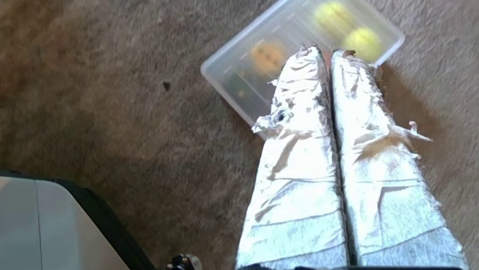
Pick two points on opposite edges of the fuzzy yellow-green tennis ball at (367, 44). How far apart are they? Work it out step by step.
Actual span ≈ 5.9 cm
Opposite edges: (349, 34), (382, 53)
Span in pixels = √((382 − 349)² + (53 − 34)²) = 38 px
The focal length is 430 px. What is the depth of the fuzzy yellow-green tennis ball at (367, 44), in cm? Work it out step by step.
Distance from the camera = focal length × actual span ÷ span in pixels = 430 × 5.9 ÷ 38 = 66.8 cm
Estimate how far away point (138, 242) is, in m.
0.610
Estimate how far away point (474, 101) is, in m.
0.699
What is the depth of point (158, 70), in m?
0.692
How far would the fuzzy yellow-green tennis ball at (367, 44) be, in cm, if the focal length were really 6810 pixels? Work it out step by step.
Distance from the camera = focal length × actual span ÷ span in pixels = 6810 × 5.9 ÷ 38 = 1057.3 cm
